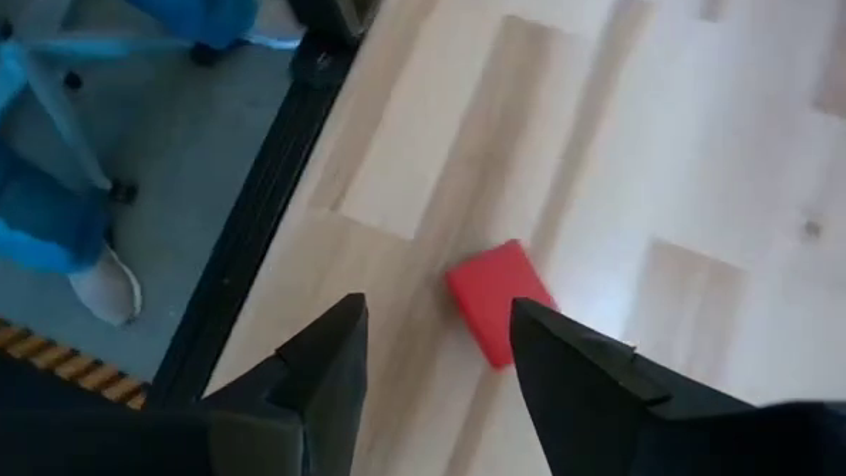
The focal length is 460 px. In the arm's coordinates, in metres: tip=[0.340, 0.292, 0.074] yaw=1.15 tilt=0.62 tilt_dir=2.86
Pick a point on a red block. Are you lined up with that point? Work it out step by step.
Red block: pixel (494, 277)
Going straight down, the gripper lands at: (442, 329)
Error right in the picture: about 0.019 m
Error up in the picture: about 0.017 m
Picture right, in the arm's axes = (cos(yaw), sin(yaw)) = (cos(1.15), sin(1.15)) = (0.408, 0.913)
Picture up, in the arm's axes = (-sin(yaw), cos(yaw)) = (-0.913, 0.408)
Move = error right * picture right + error up * picture up = 0.019 * (0.408, 0.913) + 0.017 * (-0.913, 0.408) = (-0.008, 0.024) m
Goal = tip + move = (0.340, 0.292) + (-0.008, 0.024) = (0.332, 0.316) m
Length of the move = sqrt((-0.008)^2 + 0.024^2) = 0.025 m
Lined up (within 0.02 m)? 0.025 >= 0.02, so no
